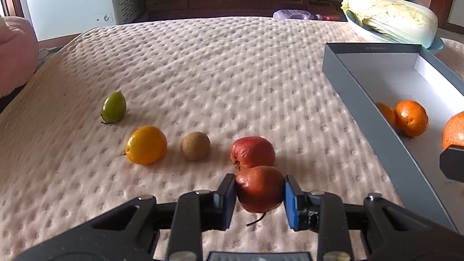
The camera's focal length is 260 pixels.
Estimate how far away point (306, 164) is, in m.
0.224
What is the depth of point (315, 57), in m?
0.371
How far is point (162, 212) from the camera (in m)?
0.090
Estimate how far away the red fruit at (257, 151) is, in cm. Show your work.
Real span: about 3.5 cm
Endpoints: (230, 155), (273, 149)
Span in pixels = sqrt((273 - 230)^2 + (155 - 149)^2) = 43 px
Depth = focal length * real span / span in pixels = 260 * 3.5 / 43 = 21.2 cm
